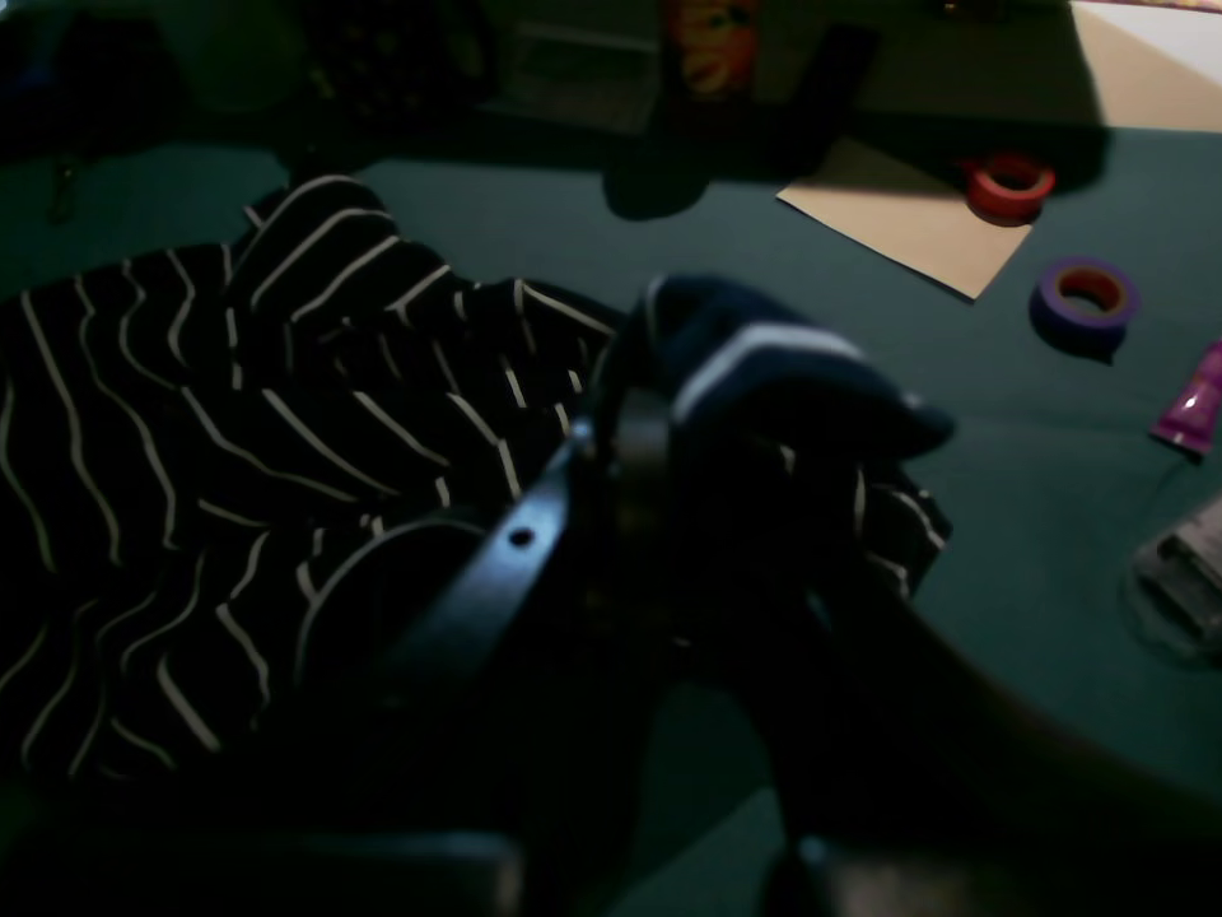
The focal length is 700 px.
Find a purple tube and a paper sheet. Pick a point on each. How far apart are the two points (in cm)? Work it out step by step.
Purple tube: at (1200, 390), depth ≈ 35.9 cm
Paper sheet: at (910, 215), depth ≈ 42.9 cm
Gap across the image ≈ 17.0 cm
Depth gap = 42.9 - 35.9 = 7.0 cm
Distance = √(gap across the image² + depth gap²) = √(17.0² + 7.0²) = 18.4 cm
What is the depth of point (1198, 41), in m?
0.526
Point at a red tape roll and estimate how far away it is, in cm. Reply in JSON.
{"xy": [1006, 185], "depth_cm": 44.0}
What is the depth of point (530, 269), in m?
0.406
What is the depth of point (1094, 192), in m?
0.441
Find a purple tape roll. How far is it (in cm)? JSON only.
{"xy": [1082, 297], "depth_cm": 39.5}
